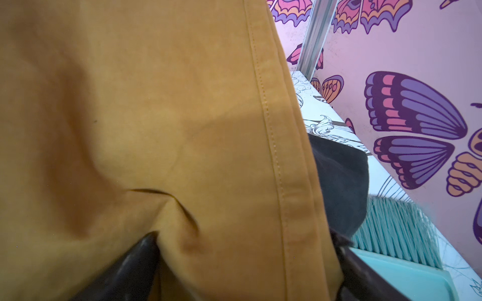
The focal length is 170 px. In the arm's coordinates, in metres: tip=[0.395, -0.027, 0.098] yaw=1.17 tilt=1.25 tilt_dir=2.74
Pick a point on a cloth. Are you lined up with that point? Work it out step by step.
Cloth: at (153, 134)
Spot straight below the gripper: (237, 271)
Gap right in the image ≈ -0.044 m
Gap up in the image ≈ 0.034 m
Image right, in the arm's axes = (cos(yaw), sin(yaw)) = (cos(1.17), sin(1.17)) = (0.390, 0.921)
Image up, in the arm's axes = (-sin(yaw), cos(yaw)) = (-0.921, 0.390)
Move = gap right * image right + gap up * image up = -0.044 * (0.390, 0.921) + 0.034 * (-0.921, 0.390) = (-0.048, -0.027) m
Target = tip + move = (0.395, -0.027) + (-0.048, -0.027) = (0.347, -0.054) m
Distance to move = sqrt((-0.048)^2 + (-0.027)^2) = 0.055 m
Lined up (within 0.02 m)? 0.055 >= 0.02, so no
